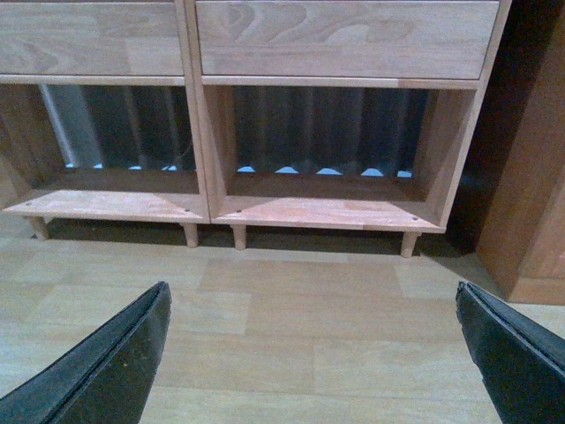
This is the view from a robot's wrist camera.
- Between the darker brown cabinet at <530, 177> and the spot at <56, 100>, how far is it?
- I get 125.5 cm.
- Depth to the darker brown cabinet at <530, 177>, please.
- Its depth is about 71.8 cm.
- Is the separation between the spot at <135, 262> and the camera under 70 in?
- yes
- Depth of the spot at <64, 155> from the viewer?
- That's 113.6 cm.
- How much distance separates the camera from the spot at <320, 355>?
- Depth: 69.1 cm.
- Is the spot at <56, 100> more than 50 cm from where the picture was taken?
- yes
